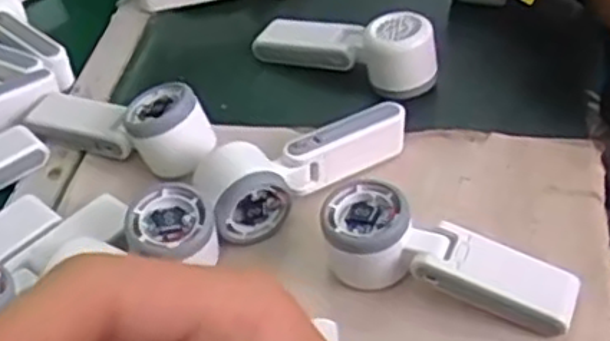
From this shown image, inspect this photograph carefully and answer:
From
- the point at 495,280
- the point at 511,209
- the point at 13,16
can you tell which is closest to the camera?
the point at 495,280

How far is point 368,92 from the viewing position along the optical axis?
2.313 feet

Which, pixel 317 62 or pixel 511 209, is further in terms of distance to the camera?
pixel 317 62

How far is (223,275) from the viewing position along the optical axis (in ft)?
0.624

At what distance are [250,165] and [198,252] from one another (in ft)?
0.247

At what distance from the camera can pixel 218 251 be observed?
1.894ft

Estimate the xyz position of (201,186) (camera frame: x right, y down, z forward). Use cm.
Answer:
(-7.0, 1.1, 56.3)

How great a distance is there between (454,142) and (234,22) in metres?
0.286

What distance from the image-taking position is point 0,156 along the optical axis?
2.149 ft

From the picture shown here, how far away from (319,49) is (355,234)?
236 millimetres

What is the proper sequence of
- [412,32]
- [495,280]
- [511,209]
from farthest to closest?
[412,32], [511,209], [495,280]

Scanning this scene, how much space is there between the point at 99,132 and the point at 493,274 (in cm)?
32.9

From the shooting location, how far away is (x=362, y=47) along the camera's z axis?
68.7cm

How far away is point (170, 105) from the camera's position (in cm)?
62.0

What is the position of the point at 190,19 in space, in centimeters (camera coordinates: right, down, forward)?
(-11.3, -14.9, 81.7)

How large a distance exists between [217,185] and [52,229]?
125 mm

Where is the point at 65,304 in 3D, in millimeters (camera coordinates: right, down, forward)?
(-47, 26, 161)

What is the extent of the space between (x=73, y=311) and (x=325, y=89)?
58.2cm

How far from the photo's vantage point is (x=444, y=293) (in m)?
0.530

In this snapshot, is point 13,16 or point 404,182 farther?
point 13,16

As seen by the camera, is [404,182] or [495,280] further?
[404,182]

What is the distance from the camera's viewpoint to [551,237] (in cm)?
58.6

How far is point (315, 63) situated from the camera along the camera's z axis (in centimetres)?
72.3
